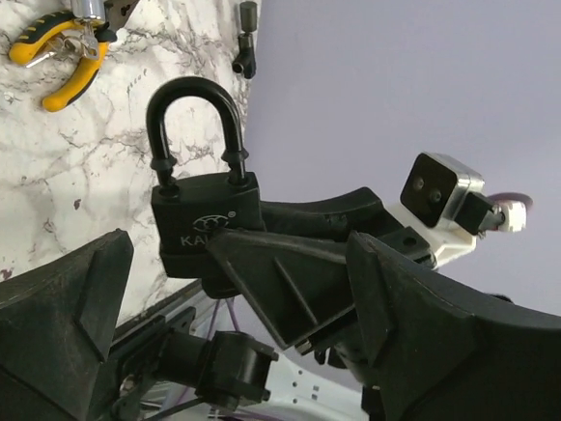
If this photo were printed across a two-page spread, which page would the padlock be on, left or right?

left

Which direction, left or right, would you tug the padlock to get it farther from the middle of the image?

left

